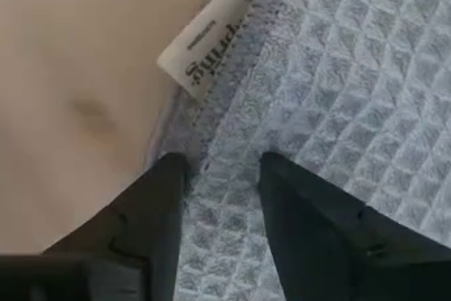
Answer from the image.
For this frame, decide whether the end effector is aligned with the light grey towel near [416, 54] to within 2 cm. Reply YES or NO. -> NO
